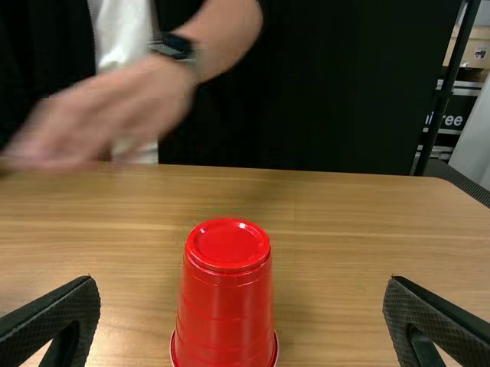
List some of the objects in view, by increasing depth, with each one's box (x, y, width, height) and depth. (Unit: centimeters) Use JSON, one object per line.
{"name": "black smartwatch", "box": [148, 32, 51, 43], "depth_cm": 32.3}
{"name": "black metal pole", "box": [415, 0, 67, 176], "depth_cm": 112.0}

